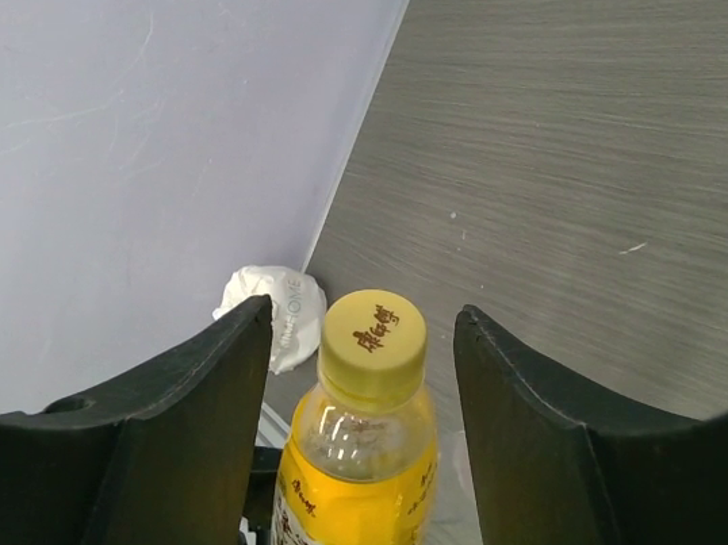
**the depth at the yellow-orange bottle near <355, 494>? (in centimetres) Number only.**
16.6

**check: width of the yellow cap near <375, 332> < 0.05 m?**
yes

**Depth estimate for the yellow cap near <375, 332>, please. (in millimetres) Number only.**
148

